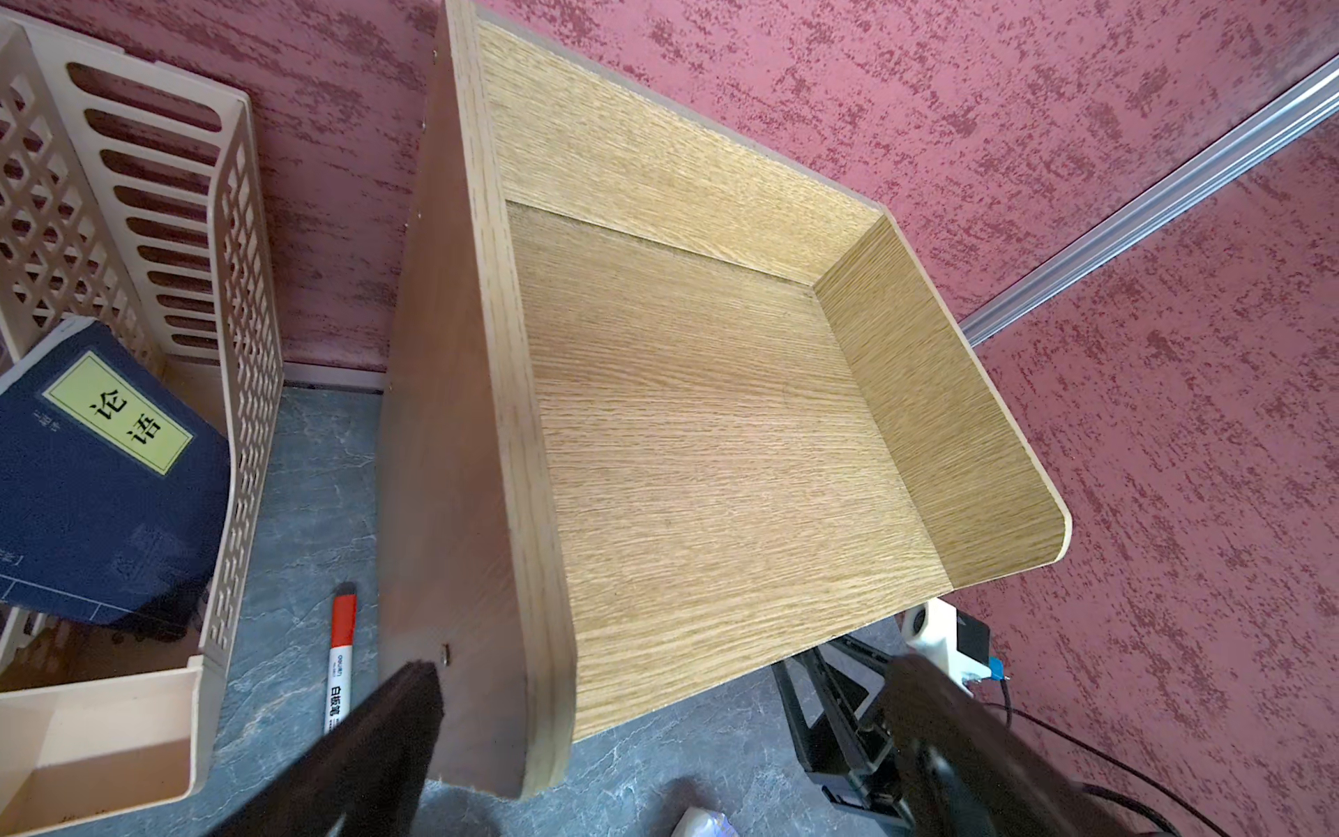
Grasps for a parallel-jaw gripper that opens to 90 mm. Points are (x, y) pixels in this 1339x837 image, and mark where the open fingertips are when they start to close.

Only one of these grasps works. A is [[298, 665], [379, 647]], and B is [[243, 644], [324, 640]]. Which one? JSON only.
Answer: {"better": "A", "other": "misses"}

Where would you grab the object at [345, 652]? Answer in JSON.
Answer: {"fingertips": [[312, 660], [369, 651]]}

